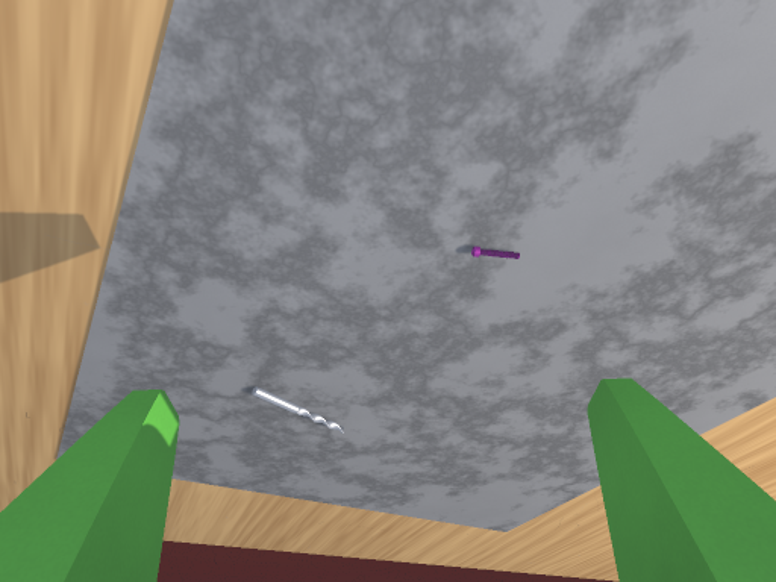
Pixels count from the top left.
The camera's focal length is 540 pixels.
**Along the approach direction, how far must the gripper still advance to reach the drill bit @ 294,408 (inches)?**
3.5 inches.

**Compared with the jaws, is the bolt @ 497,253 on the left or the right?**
Right.

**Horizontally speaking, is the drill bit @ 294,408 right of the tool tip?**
No.

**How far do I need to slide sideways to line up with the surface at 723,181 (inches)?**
5.2 inches to the right.

